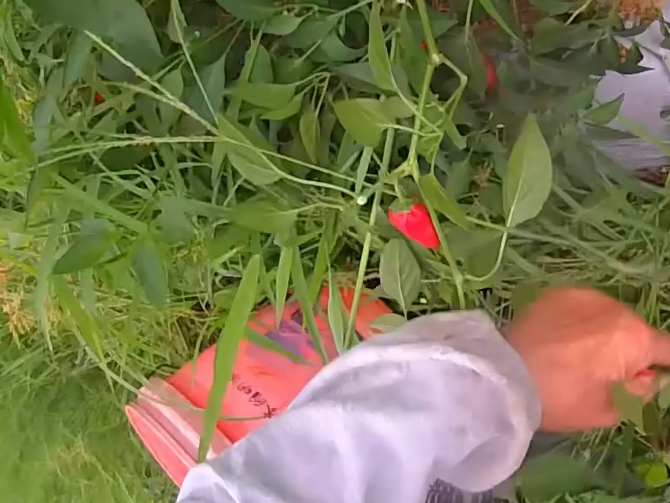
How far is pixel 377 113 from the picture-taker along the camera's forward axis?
0.891ft

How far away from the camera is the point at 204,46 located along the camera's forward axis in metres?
0.312

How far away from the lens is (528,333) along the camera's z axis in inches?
10.17

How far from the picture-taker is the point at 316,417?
0.841ft

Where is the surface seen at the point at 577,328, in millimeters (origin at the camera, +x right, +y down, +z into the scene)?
(122, 40, 246)

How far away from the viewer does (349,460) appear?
242 millimetres

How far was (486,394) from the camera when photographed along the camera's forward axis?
0.238 m

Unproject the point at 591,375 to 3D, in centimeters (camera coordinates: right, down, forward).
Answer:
(12.3, 6.3, 23.3)

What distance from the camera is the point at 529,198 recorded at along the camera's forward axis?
305mm

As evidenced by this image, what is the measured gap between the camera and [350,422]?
24.5 centimetres

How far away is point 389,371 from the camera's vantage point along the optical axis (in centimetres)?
27.5
